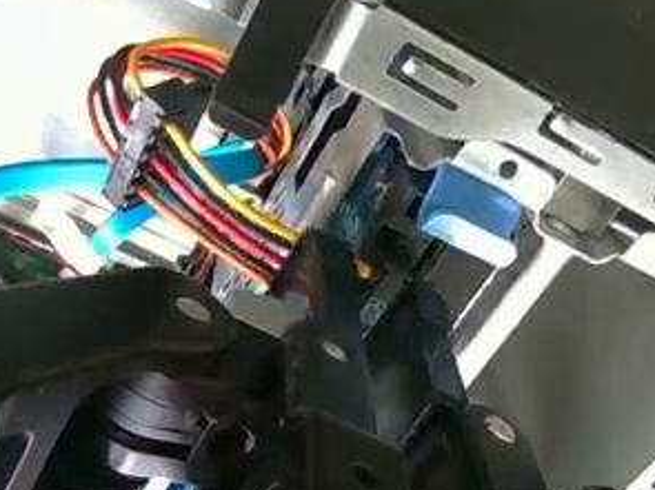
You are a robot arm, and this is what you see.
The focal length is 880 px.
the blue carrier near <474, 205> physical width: 0.016 metres
